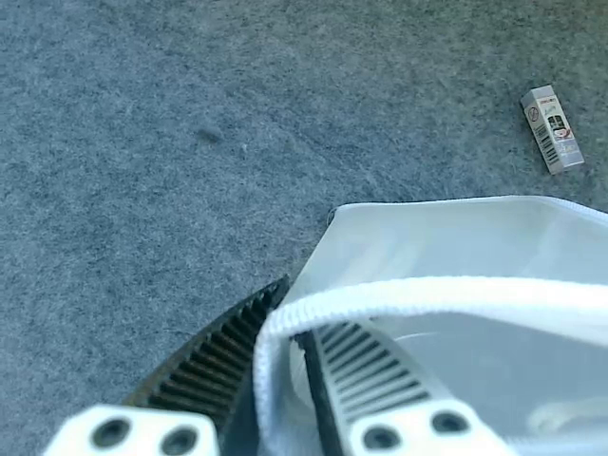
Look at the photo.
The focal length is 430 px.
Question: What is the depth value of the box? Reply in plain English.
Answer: Seen from the camera, the box lies at a depth of 0.285 m.

